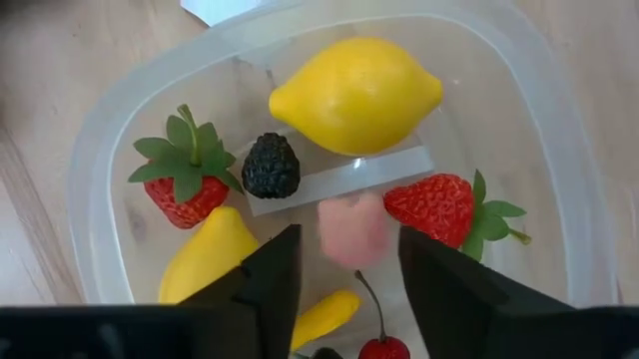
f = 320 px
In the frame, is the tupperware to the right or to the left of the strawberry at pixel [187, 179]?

right

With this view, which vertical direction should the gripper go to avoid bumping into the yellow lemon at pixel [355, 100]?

down

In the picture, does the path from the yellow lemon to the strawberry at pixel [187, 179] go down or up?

down

